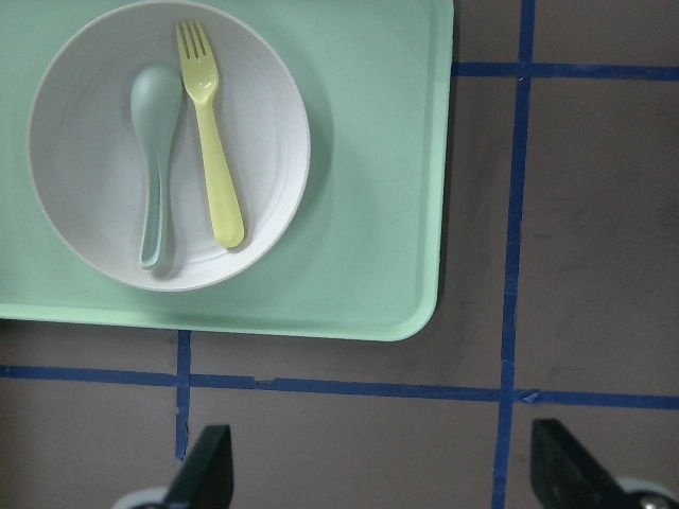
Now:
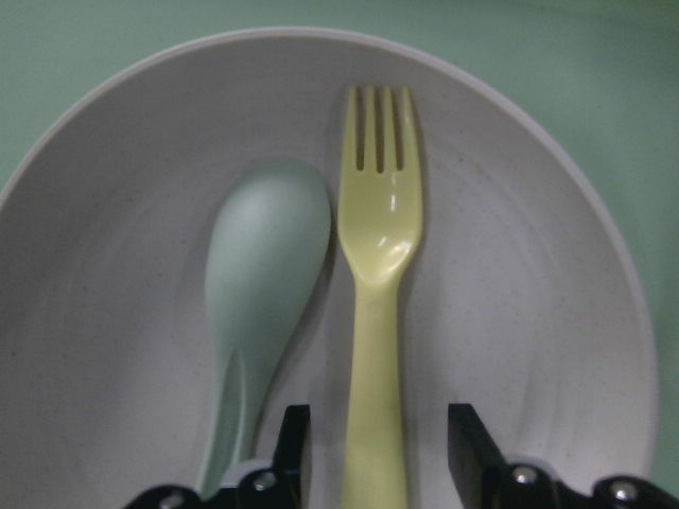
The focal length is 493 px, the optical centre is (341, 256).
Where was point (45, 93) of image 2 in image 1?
[42, 52]
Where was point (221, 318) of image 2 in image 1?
[140, 127]
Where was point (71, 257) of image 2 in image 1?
[70, 118]
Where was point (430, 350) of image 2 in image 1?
[234, 131]
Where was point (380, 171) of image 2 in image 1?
[197, 57]
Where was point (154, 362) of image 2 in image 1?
[116, 162]
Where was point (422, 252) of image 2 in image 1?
[223, 89]
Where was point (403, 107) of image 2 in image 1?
[198, 27]
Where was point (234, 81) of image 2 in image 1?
[128, 27]
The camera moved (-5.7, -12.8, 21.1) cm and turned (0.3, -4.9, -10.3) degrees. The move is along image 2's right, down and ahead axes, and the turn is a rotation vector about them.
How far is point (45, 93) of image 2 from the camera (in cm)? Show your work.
Same point in image 1: (42, 52)
Lens distortion: small
With the camera's turn undone = (42, 52) rotated by (-0.3, 4.9, 10.3) degrees = (136, 19)
Parallax in x = 136 - 45 = 91 px
Pixels from centre = 136 - 341 = -205 px
Depth = (focal length * move right - pixels from centre * move ahead) / parallax = (493 * (-5.7) - (-205) * 21.1) / 91 = (-2810.1 - (-4325.5)) / 91 = 1515.4 / 91 = 16.7 cm
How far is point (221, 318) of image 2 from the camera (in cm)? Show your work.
Same point in image 1: (140, 127)
Lens distortion: small
With the camera's turn undone = (140, 127) rotated by (-0.3, 4.9, 10.3) degrees = (213, 104)
Parallax in y = 104 - 318 = -214 px
Pixels from centre = 104 - 256 = -152 px
Depth = (focal length * move down - pixels from centre * move ahead) / parallax = (493 * (-12.8) - (-152) * 21.1) / (-214) = (-6310.4 - (-3207.2)) / (-214) = -3103.2 / (-214) = 14.5 cm
